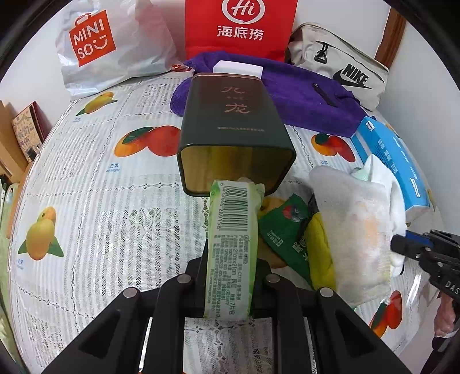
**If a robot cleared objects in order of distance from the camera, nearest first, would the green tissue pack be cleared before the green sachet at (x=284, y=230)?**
yes

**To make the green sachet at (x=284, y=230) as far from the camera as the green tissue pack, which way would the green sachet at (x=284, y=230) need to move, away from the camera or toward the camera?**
toward the camera

